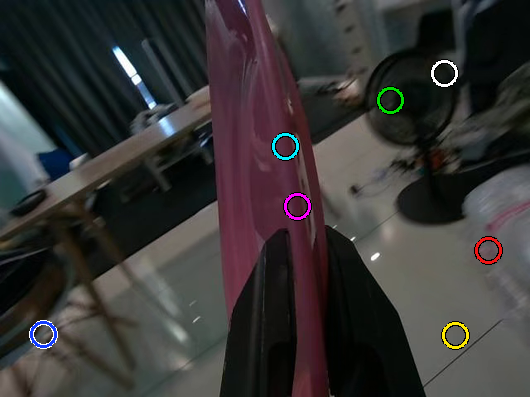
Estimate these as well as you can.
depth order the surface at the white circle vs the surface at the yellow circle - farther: the surface at the white circle
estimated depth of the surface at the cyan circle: 72 mm
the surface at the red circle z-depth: 845 mm
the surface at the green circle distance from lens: 1108 mm
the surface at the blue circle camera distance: 1037 mm
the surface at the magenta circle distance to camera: 72 mm
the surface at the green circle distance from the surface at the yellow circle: 725 mm
